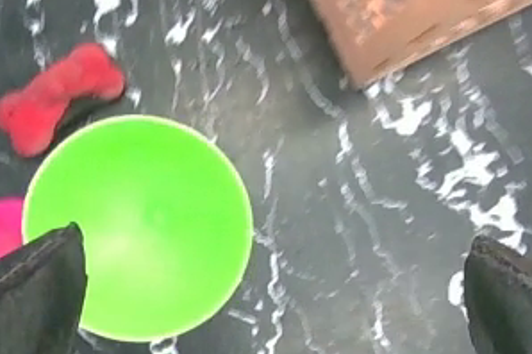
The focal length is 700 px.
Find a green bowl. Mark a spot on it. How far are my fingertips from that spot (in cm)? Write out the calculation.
Where the fingertips would meet: at (271, 251), depth ≈ 14.9 cm
Green bowl: at (156, 201), depth ≈ 26.9 cm
Ahead = object depth − fingertip depth = 26.9 − 14.9 = 12.0 cm
Right of the fingertips ≈ -4.5 cm
Down from the fingertips ≈ -0.4 cm
Straight-line distance = √(ahead² + right² + down²) = √(12.0² + (-4.5)² + (-0.4)²) = 12.8 cm
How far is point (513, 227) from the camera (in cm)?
43.9
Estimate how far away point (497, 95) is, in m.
0.441
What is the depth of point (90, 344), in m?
0.411
